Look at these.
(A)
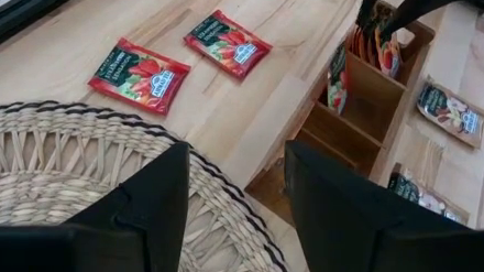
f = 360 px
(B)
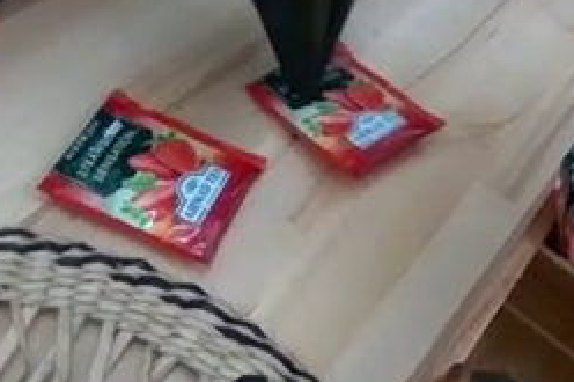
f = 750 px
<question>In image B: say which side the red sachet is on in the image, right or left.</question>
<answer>left</answer>
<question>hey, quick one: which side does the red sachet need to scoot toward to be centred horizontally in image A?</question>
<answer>right</answer>
